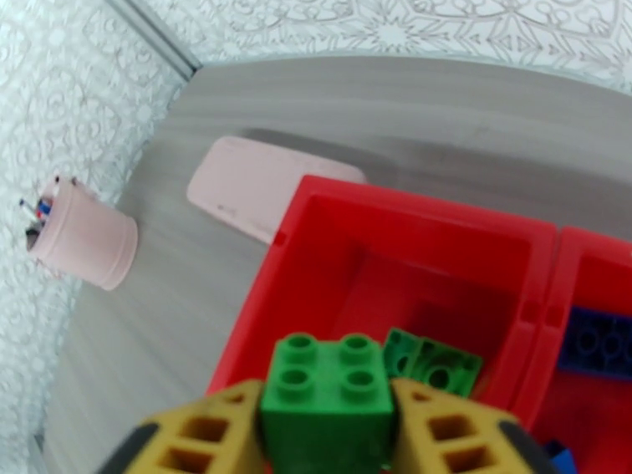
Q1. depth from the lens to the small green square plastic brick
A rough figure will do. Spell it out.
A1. Seventy-nine millimetres.

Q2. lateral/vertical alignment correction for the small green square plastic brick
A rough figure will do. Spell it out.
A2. Left three millimetres and up thirteen millimetres.

